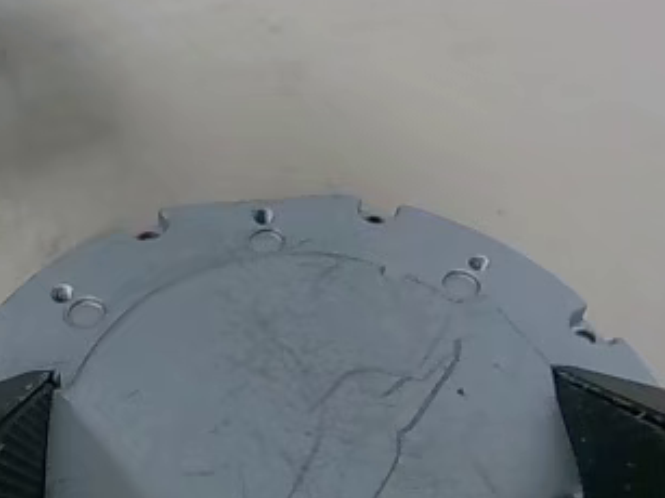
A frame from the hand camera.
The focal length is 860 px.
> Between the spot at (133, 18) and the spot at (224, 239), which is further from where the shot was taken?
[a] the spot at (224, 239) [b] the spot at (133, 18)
[b] the spot at (133, 18)
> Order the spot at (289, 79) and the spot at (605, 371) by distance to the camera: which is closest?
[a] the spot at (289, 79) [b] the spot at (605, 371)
[b] the spot at (605, 371)
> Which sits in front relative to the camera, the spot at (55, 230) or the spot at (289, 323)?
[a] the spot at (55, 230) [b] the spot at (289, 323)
[b] the spot at (289, 323)
